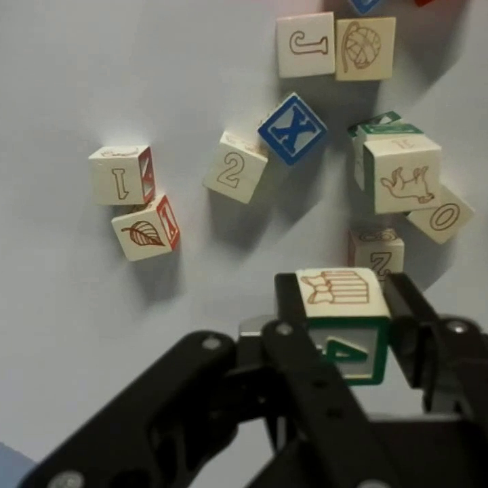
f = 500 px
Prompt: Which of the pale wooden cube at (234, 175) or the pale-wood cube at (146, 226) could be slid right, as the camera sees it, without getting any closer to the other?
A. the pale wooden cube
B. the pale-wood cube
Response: A

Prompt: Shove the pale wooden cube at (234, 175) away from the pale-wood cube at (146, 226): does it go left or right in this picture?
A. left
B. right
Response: B

